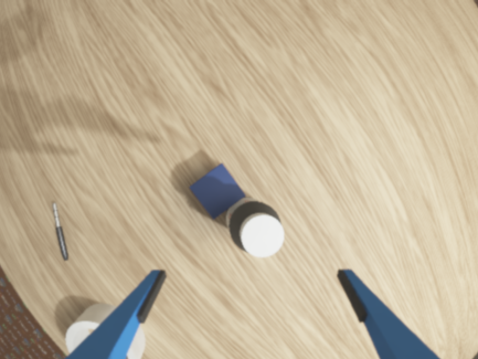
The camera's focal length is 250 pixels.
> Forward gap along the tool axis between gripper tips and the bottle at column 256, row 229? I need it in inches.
2.7
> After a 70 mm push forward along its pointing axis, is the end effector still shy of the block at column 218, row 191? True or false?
true
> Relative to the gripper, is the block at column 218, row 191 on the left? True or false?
true
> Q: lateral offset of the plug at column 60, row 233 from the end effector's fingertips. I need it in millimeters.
229 to the left
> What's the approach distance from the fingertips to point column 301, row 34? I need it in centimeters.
23.3
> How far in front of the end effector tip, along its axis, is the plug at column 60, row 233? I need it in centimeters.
12.6
